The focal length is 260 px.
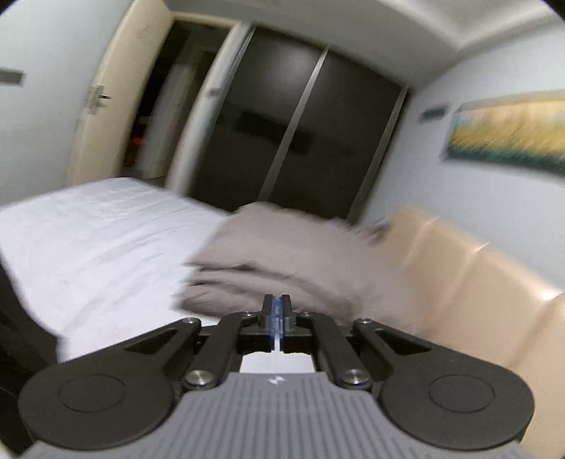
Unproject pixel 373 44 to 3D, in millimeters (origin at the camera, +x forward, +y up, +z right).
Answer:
(1800, 1756, 876)

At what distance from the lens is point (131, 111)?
228.6 centimetres

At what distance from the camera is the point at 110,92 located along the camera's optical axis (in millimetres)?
1759

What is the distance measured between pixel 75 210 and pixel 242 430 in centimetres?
122.8

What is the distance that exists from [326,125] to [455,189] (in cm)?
147.6

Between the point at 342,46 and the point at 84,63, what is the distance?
91.37 inches

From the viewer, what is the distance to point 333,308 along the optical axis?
0.835 metres

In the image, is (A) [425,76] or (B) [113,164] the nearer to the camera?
(A) [425,76]

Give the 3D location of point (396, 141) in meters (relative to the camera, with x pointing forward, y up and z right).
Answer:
(2.338, 0.967, 1.199)

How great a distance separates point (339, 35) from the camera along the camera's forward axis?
1873mm

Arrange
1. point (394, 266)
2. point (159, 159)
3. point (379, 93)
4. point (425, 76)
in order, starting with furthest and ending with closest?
point (159, 159), point (379, 93), point (425, 76), point (394, 266)

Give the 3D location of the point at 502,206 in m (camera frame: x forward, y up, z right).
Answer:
(0.870, 0.147, 1.029)

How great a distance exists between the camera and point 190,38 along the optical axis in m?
2.867

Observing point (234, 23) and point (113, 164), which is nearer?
point (234, 23)

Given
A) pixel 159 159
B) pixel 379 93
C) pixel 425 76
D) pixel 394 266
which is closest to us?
pixel 394 266

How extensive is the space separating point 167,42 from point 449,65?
360.0cm

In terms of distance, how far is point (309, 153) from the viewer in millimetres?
2464

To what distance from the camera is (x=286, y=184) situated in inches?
100.68

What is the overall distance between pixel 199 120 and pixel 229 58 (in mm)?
720

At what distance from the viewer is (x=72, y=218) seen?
2.738ft

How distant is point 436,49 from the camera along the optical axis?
144.8 cm

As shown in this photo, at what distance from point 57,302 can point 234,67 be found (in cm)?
253.4
